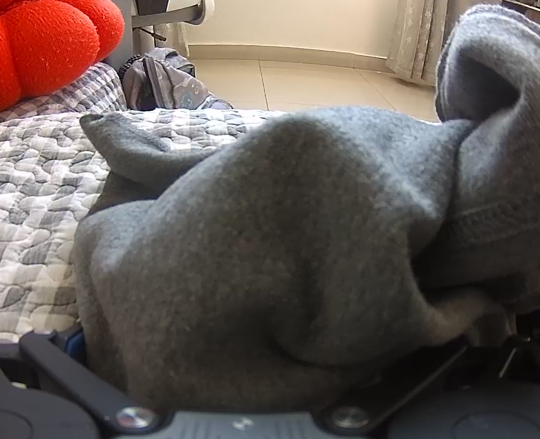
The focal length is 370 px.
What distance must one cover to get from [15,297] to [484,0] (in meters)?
2.437

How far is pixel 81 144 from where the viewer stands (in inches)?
10.34

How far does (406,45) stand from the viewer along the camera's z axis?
71.38 inches

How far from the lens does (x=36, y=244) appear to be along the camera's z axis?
177mm

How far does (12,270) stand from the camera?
15.8 centimetres

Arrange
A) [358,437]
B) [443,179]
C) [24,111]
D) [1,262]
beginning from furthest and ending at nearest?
[24,111] > [1,262] > [443,179] > [358,437]

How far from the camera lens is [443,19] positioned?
1687 mm

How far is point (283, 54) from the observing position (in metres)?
2.027

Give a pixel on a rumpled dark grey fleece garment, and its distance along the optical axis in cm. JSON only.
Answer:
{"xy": [270, 246], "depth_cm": 7.5}

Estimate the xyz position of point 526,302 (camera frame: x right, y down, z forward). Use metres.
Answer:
(0.073, 0.023, 0.083)

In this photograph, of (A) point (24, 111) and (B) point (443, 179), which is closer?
(B) point (443, 179)

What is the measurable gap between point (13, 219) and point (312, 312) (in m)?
0.207

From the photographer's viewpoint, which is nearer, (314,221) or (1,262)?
(314,221)

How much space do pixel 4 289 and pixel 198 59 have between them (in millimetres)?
2065

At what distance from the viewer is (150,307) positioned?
78mm

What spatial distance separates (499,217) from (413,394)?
0.042 metres

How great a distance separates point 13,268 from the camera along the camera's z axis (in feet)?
0.525

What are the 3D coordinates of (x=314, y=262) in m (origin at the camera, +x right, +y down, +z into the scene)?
(0.009, 0.009, 0.074)
